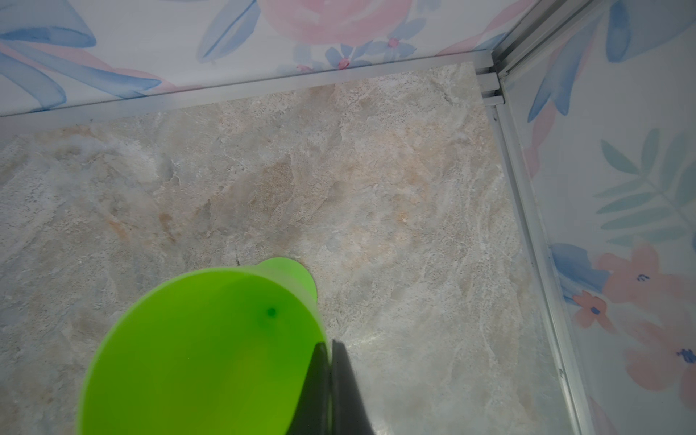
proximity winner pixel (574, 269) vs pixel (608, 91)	pixel (608, 91)
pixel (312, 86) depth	0.274 m
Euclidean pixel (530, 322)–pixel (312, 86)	0.347 m
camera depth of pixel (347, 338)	0.247 m
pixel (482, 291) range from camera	0.270 m
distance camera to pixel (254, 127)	0.260 m
